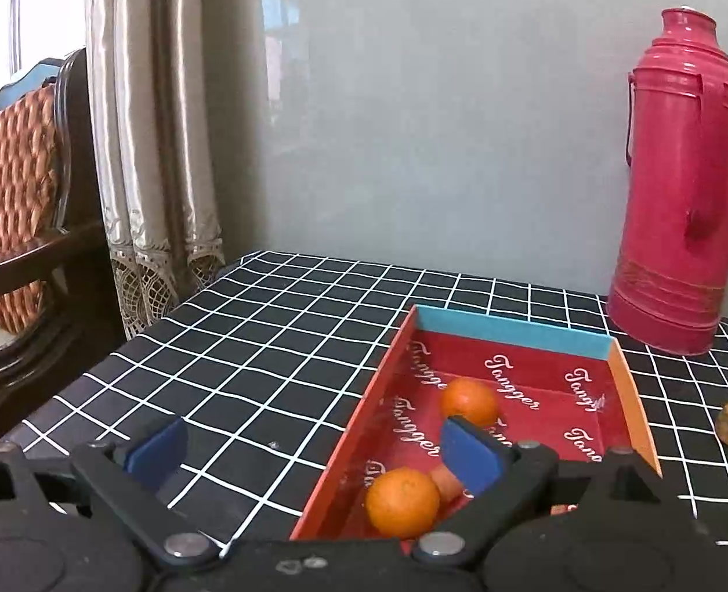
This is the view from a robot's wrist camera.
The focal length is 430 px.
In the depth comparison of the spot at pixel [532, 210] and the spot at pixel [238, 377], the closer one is the spot at pixel [238, 377].
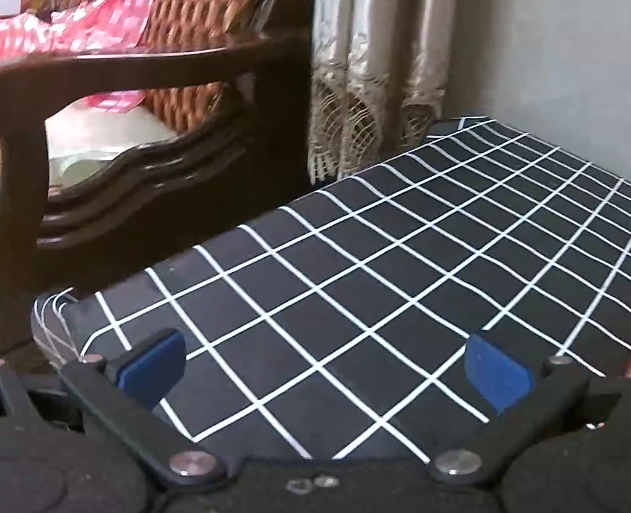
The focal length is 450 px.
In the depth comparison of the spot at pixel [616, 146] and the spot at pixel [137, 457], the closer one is the spot at pixel [137, 457].
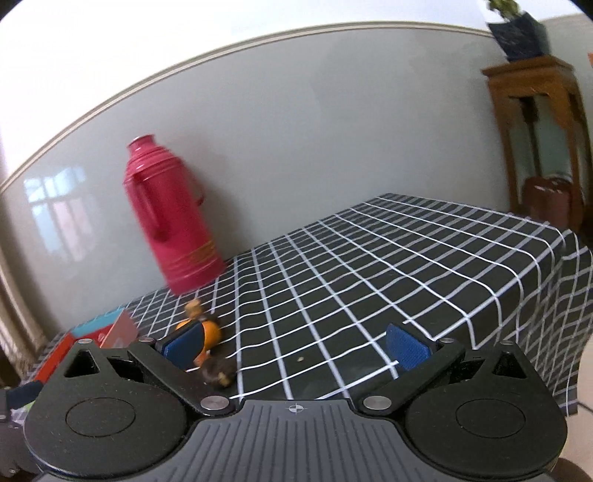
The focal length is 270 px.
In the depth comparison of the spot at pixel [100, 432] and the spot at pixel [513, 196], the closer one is the spot at pixel [100, 432].
